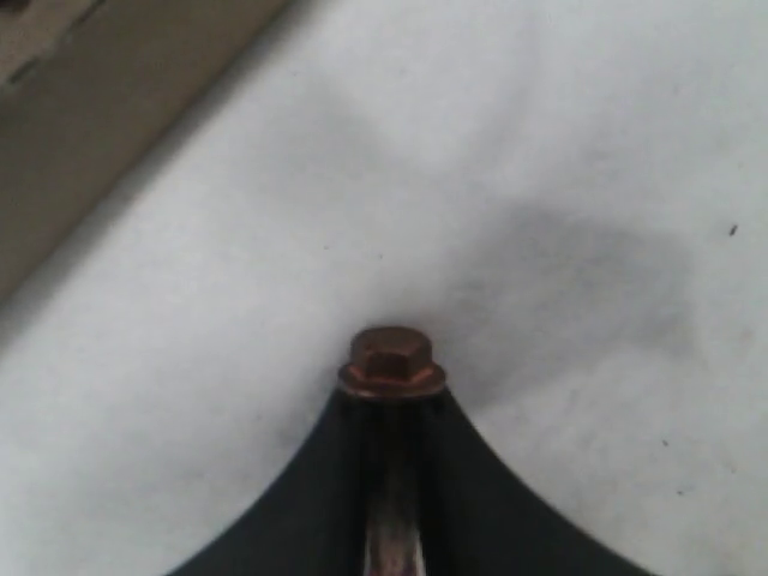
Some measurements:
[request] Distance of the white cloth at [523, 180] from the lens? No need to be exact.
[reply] Approximately 12 centimetres.
